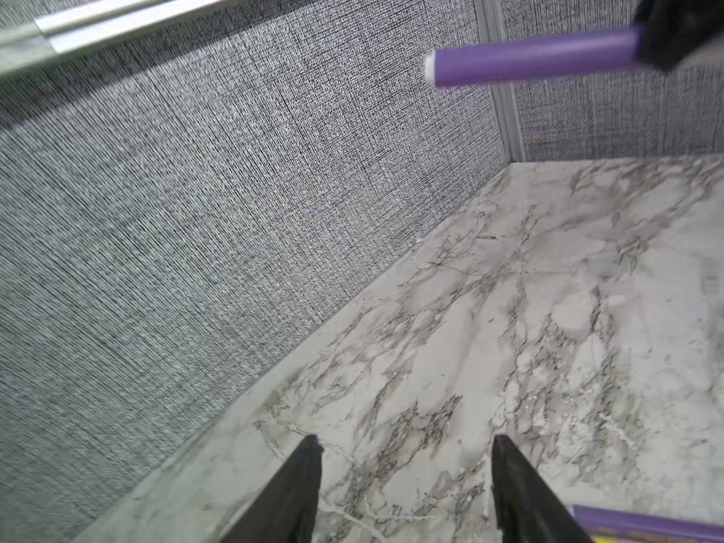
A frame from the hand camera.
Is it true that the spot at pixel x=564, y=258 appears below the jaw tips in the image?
No.
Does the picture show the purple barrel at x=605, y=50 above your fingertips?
Yes.
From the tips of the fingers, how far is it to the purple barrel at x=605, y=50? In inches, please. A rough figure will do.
6 inches.
